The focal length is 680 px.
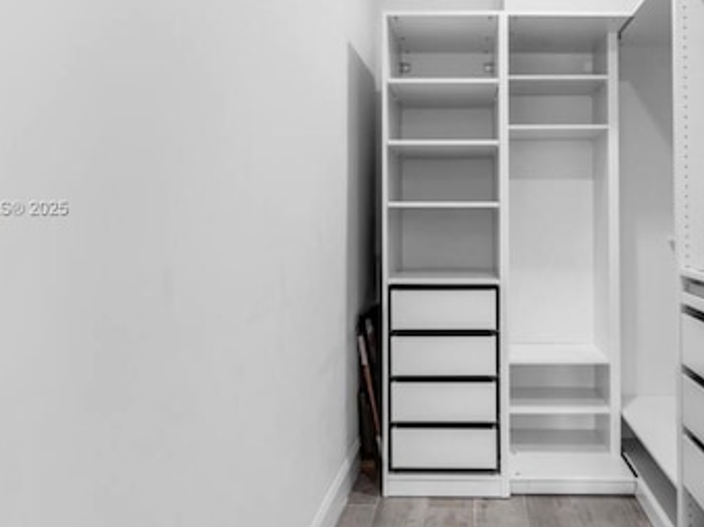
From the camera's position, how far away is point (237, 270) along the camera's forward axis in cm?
168

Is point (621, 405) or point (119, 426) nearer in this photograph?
point (119, 426)

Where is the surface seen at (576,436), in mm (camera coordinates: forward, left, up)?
(3406, -1152, -888)

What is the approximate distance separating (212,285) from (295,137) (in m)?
0.76

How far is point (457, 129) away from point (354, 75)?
2.50 feet

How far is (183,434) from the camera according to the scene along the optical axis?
1.42 m

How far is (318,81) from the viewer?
95.2 inches

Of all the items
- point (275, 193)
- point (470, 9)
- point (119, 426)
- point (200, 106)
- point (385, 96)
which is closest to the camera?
point (119, 426)

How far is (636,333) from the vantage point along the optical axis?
11.2 ft

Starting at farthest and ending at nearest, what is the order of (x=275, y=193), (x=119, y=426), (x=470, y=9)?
(x=470, y=9) > (x=275, y=193) > (x=119, y=426)

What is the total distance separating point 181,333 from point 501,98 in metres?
1.93

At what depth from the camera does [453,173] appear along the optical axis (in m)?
3.54

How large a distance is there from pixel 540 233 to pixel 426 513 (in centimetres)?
150

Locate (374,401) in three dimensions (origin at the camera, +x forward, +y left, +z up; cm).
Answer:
(325, -12, -64)

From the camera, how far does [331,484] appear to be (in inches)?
108

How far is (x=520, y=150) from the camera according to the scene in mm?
3490

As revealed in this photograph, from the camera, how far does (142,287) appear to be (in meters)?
1.24

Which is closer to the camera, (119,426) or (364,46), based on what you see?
(119,426)

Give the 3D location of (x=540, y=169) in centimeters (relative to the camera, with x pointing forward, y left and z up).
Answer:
(347, -100, 50)

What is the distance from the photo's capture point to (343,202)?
2878 mm

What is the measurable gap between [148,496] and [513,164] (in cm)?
266

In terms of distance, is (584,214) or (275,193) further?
(584,214)

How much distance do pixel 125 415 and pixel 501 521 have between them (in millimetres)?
1984
